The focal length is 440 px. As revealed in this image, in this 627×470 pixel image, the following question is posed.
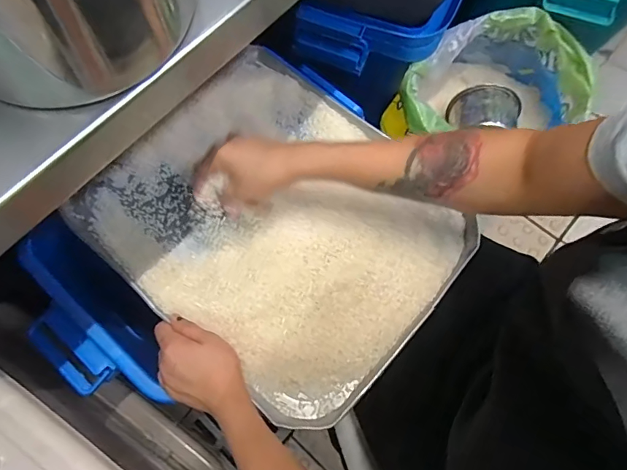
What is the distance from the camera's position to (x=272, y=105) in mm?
607

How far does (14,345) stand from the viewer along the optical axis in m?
0.657

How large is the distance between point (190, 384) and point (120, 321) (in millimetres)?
225

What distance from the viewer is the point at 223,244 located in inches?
20.86

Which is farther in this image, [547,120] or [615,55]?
[615,55]

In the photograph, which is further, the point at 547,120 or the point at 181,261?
the point at 547,120

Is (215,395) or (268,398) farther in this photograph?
(268,398)

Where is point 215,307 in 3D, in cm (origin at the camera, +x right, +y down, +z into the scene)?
(-11.2, 8.3, 49.2)

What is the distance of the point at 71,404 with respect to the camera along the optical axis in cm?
56.6

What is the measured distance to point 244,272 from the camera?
0.504 meters

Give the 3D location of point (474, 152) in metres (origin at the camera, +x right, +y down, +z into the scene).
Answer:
(0.141, -0.073, 0.399)

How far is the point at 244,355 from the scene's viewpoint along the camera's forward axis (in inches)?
19.50

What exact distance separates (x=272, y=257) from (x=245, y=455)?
20.9 centimetres

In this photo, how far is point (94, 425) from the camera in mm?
566

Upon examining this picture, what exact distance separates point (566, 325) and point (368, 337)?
10.97 inches

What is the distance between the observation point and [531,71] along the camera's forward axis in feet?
2.637

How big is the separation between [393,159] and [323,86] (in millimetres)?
258

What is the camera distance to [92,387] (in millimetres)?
500

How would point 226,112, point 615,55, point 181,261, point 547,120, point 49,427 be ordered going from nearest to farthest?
point 49,427 < point 181,261 < point 226,112 < point 547,120 < point 615,55

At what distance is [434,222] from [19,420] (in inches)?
19.40

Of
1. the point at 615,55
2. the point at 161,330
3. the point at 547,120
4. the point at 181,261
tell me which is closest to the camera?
the point at 161,330

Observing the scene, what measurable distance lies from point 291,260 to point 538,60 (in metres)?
0.597

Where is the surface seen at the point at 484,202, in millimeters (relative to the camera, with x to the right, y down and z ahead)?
(157, -30, 418)
